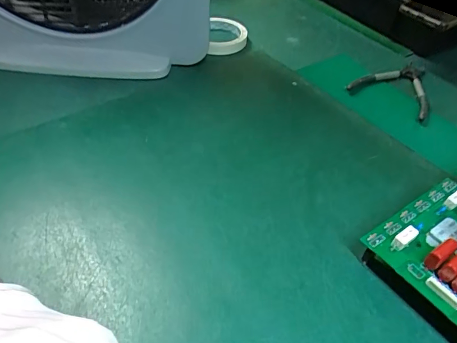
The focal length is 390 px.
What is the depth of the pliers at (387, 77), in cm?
57.6
